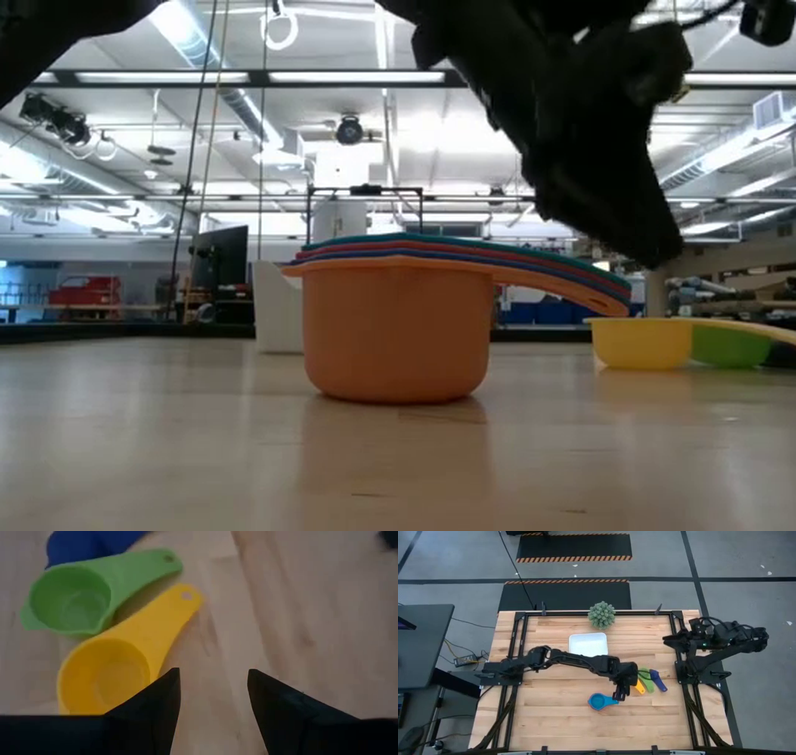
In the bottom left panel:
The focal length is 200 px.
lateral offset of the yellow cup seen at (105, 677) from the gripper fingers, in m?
About 0.080 metres to the left, I think.
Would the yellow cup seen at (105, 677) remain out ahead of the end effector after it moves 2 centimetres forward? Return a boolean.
true
